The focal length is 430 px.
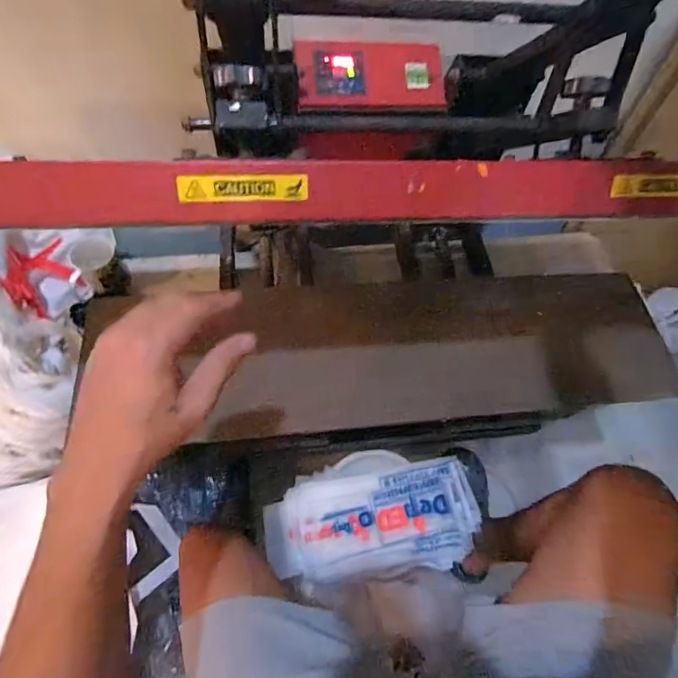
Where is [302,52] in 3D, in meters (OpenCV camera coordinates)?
(-0.060, -0.471, 0.700)

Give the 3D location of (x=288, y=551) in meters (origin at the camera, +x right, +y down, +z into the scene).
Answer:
(-0.082, 0.346, 0.696)

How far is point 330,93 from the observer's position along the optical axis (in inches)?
28.01

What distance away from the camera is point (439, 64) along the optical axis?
731mm

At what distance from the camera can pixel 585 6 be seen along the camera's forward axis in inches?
17.80

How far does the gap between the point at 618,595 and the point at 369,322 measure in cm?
68.9

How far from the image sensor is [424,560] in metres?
0.71

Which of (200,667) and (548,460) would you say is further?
(548,460)

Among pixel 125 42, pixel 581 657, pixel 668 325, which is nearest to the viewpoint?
pixel 581 657

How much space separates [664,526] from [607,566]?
0.09 meters

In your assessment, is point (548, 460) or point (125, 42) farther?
point (548, 460)

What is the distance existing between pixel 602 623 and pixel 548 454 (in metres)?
0.76

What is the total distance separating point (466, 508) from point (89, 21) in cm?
115.1

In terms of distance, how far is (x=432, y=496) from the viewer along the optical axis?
2.434 ft

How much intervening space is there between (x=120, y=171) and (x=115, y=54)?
696 millimetres

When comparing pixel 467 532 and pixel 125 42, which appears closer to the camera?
pixel 467 532

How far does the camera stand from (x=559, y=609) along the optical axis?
1.692 ft

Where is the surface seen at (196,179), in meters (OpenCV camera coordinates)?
(-0.121, -0.135, 0.362)

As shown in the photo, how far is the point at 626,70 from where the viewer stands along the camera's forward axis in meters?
0.48

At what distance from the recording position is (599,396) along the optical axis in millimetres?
904

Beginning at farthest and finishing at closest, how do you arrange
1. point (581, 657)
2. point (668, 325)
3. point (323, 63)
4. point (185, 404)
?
point (668, 325)
point (323, 63)
point (581, 657)
point (185, 404)

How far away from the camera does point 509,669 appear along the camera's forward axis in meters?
0.53

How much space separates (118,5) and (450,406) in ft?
3.63
